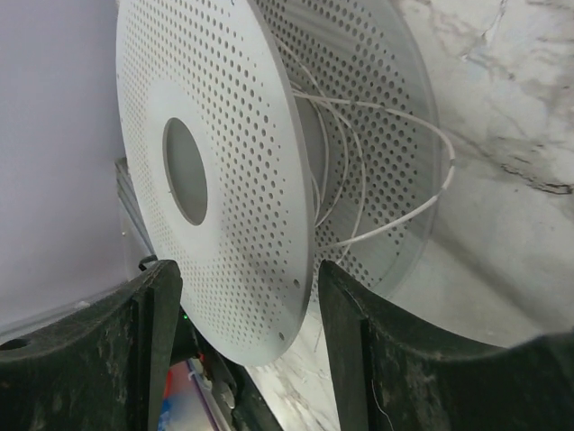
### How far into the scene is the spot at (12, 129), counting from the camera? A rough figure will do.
18 inches from the camera.

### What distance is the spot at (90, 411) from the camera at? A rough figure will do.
3 inches from the camera.

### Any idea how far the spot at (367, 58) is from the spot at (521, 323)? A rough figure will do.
Roughly 5 inches in a straight line.

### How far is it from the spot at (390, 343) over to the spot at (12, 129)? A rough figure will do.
~22 inches

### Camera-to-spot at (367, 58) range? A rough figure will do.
Around 7 inches.

